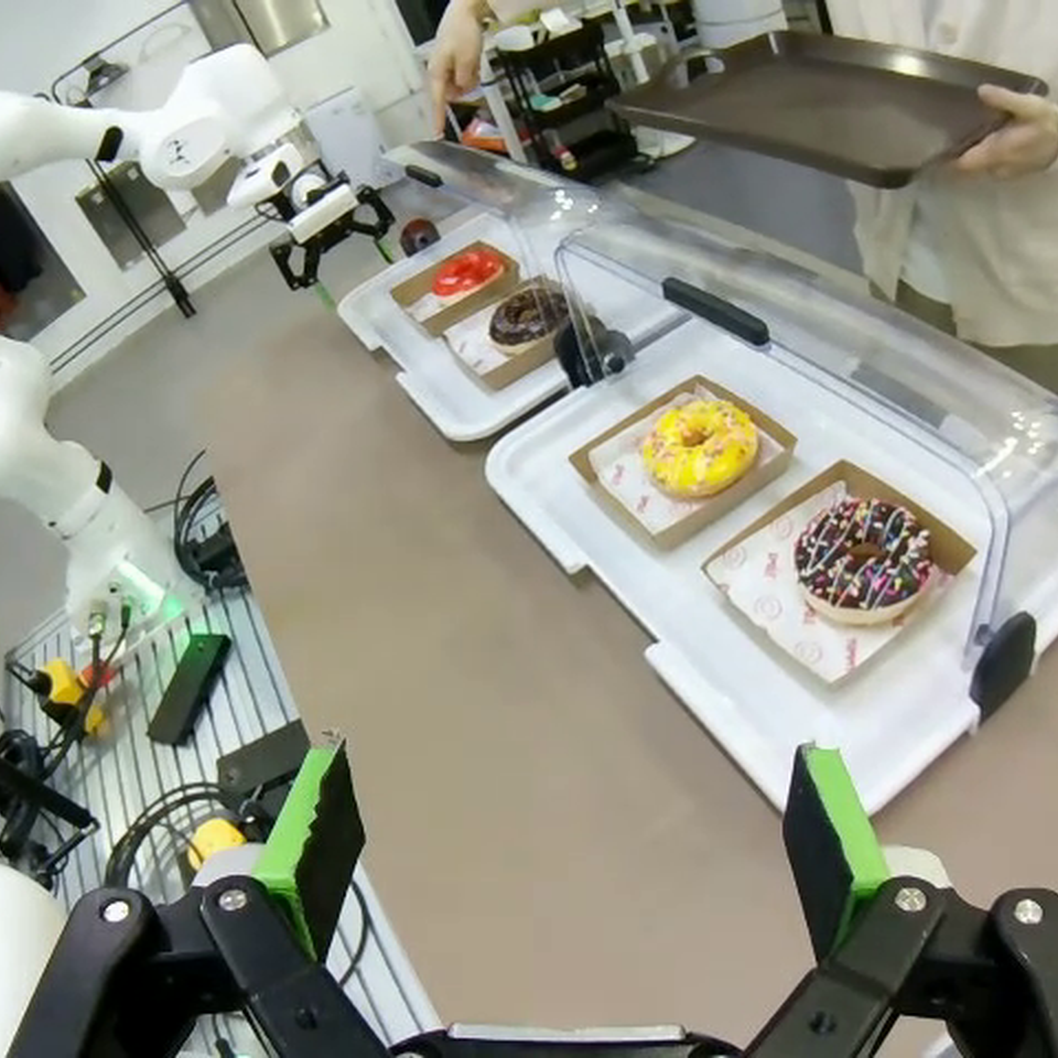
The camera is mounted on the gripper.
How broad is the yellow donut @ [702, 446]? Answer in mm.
Approximately 92 millimetres.
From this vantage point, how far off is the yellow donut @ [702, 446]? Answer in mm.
Approximately 616 millimetres.
